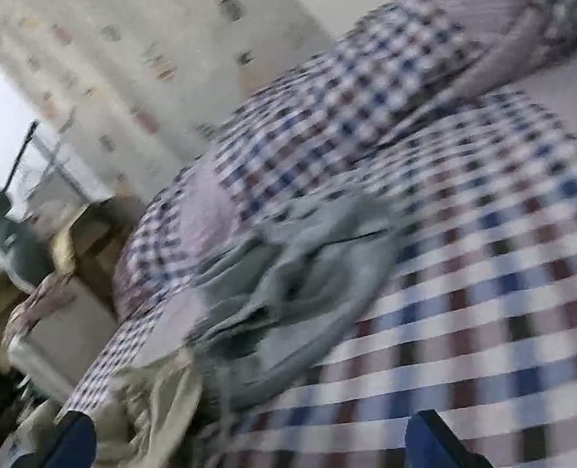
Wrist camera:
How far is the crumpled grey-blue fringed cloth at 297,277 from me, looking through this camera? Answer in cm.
Roughly 44.2cm.
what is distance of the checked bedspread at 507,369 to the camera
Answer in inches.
About 8.8in.
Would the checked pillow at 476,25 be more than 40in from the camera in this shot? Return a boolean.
false
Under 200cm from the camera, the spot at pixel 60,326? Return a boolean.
true
